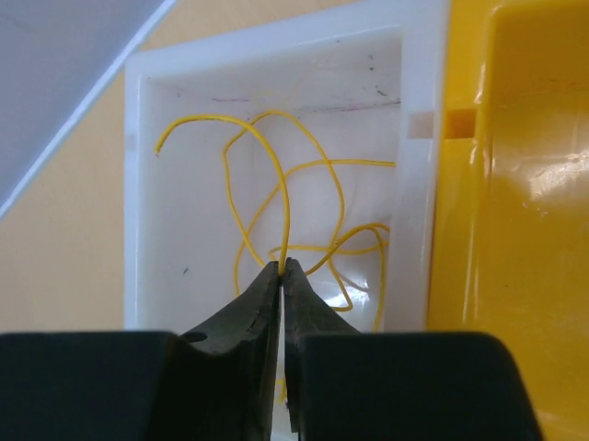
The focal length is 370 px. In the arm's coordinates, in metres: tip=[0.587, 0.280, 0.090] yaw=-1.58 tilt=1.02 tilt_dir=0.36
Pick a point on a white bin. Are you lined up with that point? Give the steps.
White bin: pixel (354, 69)
Where the gripper would land, going straight down: (331, 263)
Offset right in the picture ~ 0.034 m
Offset up in the picture ~ 0.073 m
Picture right, in the arm's axes = (cos(yaw), sin(yaw)) = (cos(-1.58), sin(-1.58)) = (-0.009, -1.000)
Picture up, in the arm's axes = (-sin(yaw), cos(yaw)) = (1.000, -0.009)
Move = offset right * picture right + offset up * picture up = 0.034 * (-0.009, -1.000) + 0.073 * (1.000, -0.009) = (0.073, -0.035) m
Target = tip + move = (0.587, 0.280) + (0.073, -0.035) = (0.660, 0.245) m
Length of the move = sqrt(0.073**2 + (-0.035)**2) = 0.081 m
Lined up (within 0.02 m)? 0.081 >= 0.02, so no
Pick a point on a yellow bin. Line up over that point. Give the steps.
Yellow bin: pixel (510, 270)
Where the gripper would land, going straight down: (331, 263)
Offset right in the picture ~ 0.081 m
Offset up in the picture ~ -0.002 m
Picture right, in the arm's axes = (cos(yaw), sin(yaw)) = (cos(-1.58), sin(-1.58)) = (-0.009, -1.000)
Picture up, in the arm's axes = (-sin(yaw), cos(yaw)) = (1.000, -0.009)
Move = offset right * picture right + offset up * picture up = 0.081 * (-0.009, -1.000) + (-0.002) * (1.000, -0.009) = (-0.003, -0.081) m
Target = tip + move = (0.587, 0.280) + (-0.003, -0.081) = (0.584, 0.199) m
Length of the move = sqrt((-0.003)**2 + (-0.081)**2) = 0.081 m
Lined up before the move (within 0.02 m)? 0.081 >= 0.02, so no
